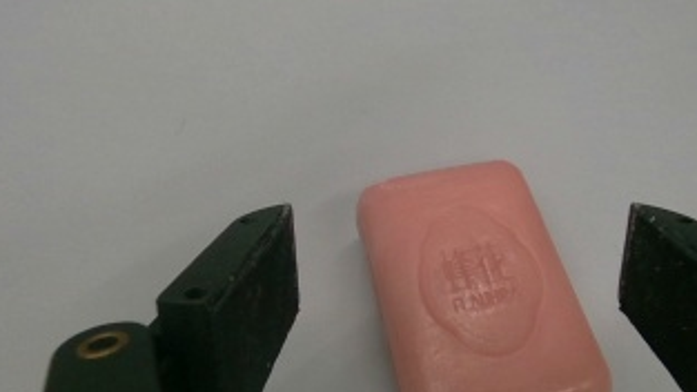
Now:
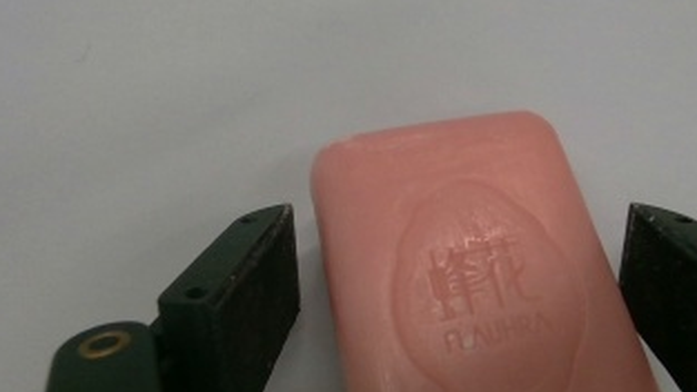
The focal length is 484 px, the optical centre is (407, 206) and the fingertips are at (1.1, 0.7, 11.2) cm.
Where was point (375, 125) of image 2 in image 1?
[396, 174]
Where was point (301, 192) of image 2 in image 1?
[346, 221]
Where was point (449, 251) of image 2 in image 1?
[454, 250]
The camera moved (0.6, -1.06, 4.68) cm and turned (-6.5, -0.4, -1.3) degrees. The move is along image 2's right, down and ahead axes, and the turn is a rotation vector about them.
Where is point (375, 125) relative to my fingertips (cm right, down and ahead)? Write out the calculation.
Match in image 1: (396, 174)
Lens distortion: small
Corrected for the turn = (396, 174) rotated by (6.5, 0.4, 1.3) degrees = (401, 118)
Parallax in x = 401 - 375 = 26 px
Pixels from centre = 401 - 407 = -6 px
Depth = (focal length · move right - pixels from centre · move ahead) / parallax = (484 · 0.6 - (-6) · 4.68) / 26 = (290.4 - (-28.08)) / 26 = 318.48 / 26 = 12.2 cm
Right of the camera = (x - centre x) · depth / focal length = (375 - 407) · 12.2 / 484 = -0.8 cm
Down from the camera = (y - centre y) · depth / focal length = (125 - 206) · 12.2 / 484 = -2.0 cm
From the fingertips = (right, down, depth) - fingertips = (-0.8, -2.0, 12.2) - (1.1, 0.7, 11.2) = (-1.9, -2.7, 1.0) cm
Is that point where the fingertips would close? no
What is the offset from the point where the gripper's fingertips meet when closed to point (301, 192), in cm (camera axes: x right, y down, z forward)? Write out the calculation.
Match in image 1: (346, 221)
Lens distortion: small
Corrected for the turn = (346, 221) rotated by (6.5, 0.4, 1.3) degrees = (350, 165)
Parallax in x = 350 - 301 = 49 px
Pixels from centre = 350 - 407 = -57 px
Depth = (focal length · move right - pixels from centre · move ahead) / parallax = (484 · 0.6 - (-57) · 4.68) / 49 = (290.4 - (-266.76)) / 49 = 557.16 / 49 = 11.4 cm
Right of the camera = (x - centre x) · depth / focal length = (301 - 407) · 11.4 / 484 = -2.5 cm
Down from the camera = (y - centre y) · depth / focal length = (192 - 206) · 11.4 / 484 = -0.3 cm
From the fingertips = (right, down, depth) - fingertips = (-2.5, -0.3, 11.4) - (1.1, 0.7, 11.2) = (-3.6, -1.0, 0.2) cm
Is that point where the fingertips would close? maybe
